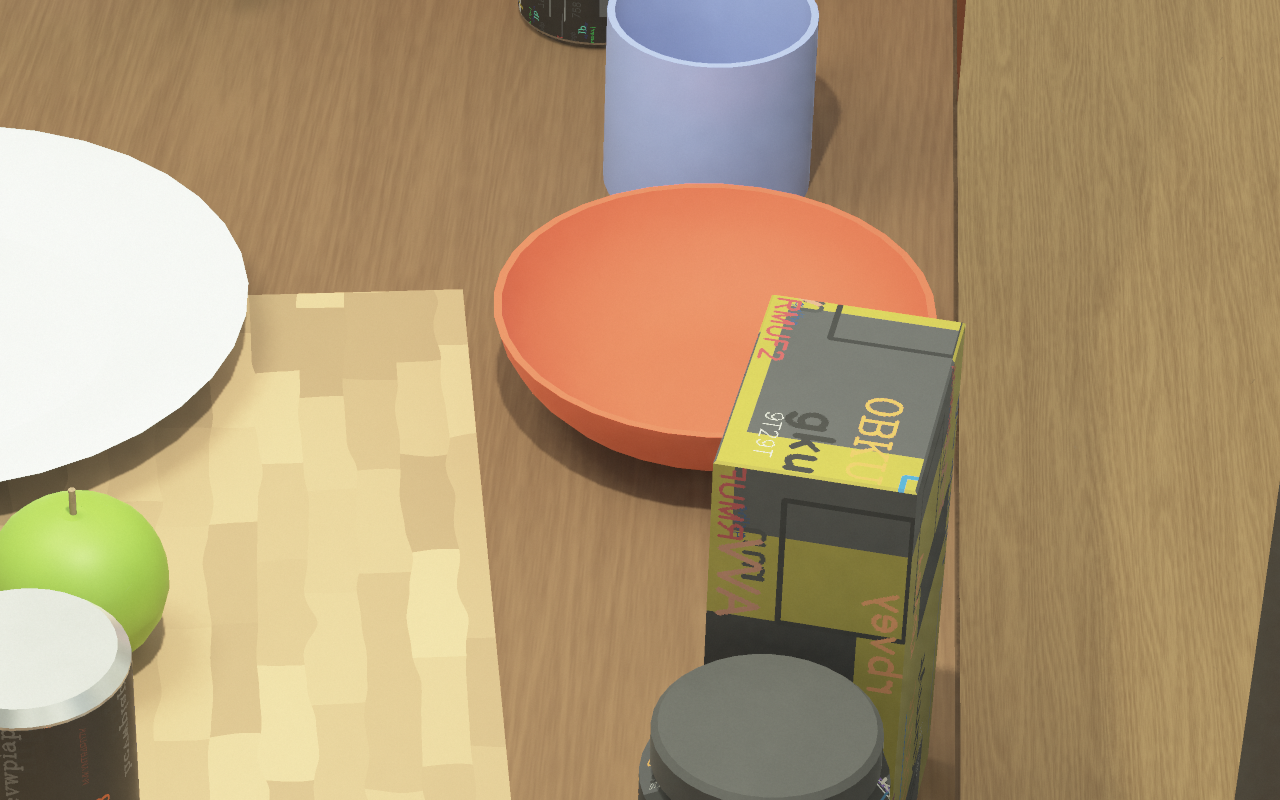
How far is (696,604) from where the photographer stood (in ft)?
5.067

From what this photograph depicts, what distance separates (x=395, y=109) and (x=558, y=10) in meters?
0.086

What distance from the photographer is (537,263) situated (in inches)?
65.09

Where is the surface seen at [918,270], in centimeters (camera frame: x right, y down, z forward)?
(10.5, -4.9, 164.0)

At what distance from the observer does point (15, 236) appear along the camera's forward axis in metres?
1.711

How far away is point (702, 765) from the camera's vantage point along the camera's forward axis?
1.285m

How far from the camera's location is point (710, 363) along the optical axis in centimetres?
165.6

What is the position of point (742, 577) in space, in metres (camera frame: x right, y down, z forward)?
(0.031, 0.054, 1.334)

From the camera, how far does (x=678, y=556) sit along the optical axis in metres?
1.566

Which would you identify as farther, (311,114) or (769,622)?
(311,114)

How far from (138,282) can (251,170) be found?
0.101 m

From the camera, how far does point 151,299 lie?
167.1 centimetres

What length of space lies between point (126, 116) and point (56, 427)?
228 mm

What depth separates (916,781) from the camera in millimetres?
1450

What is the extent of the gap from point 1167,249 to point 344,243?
1.263 m

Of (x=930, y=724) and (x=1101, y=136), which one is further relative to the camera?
(x=1101, y=136)

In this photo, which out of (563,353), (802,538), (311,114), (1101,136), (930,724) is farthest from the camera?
(1101,136)

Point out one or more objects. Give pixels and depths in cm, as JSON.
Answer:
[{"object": "box", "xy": [841, 507], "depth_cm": 131.0}]
